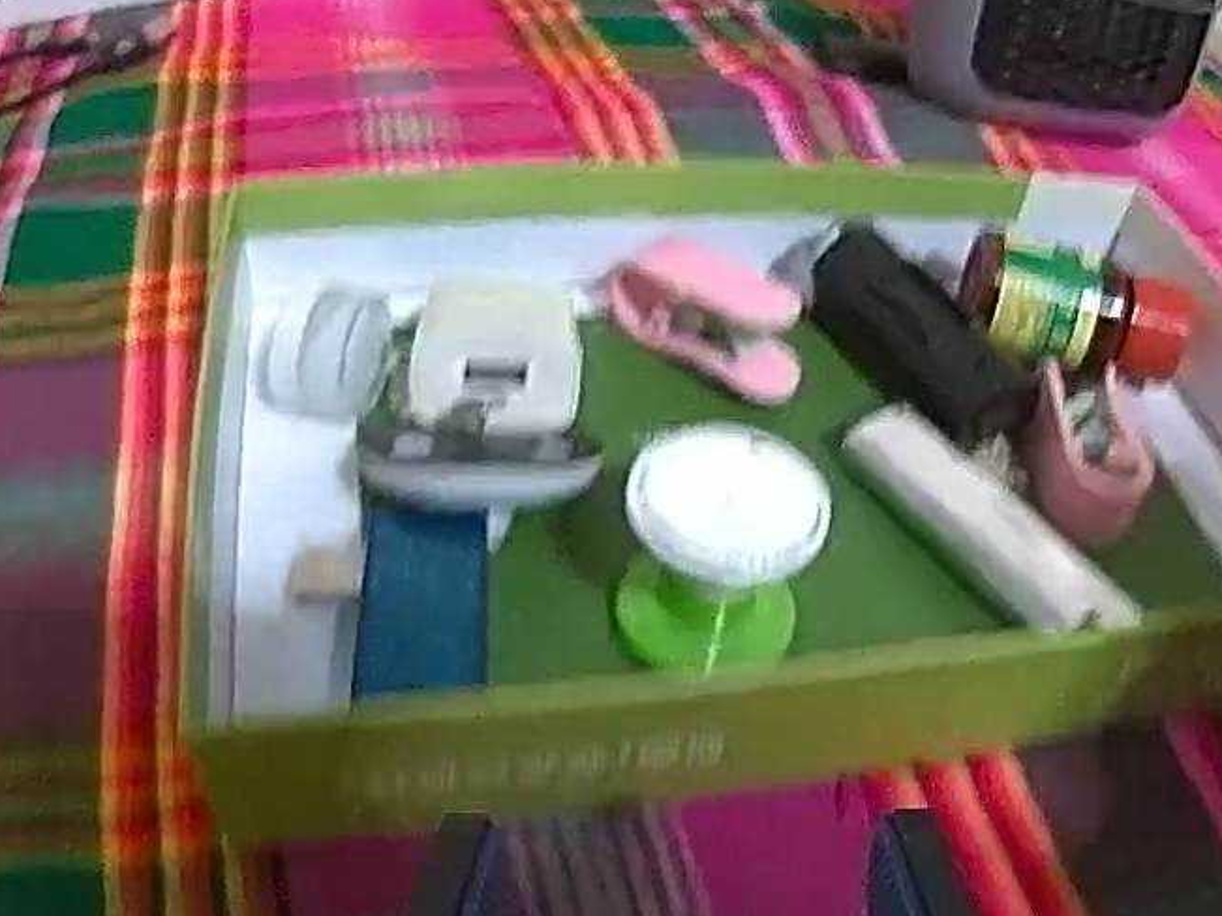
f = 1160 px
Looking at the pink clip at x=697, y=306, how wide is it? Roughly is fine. approx. 0.03 m
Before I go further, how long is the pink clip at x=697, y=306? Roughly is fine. approx. 0.05 m
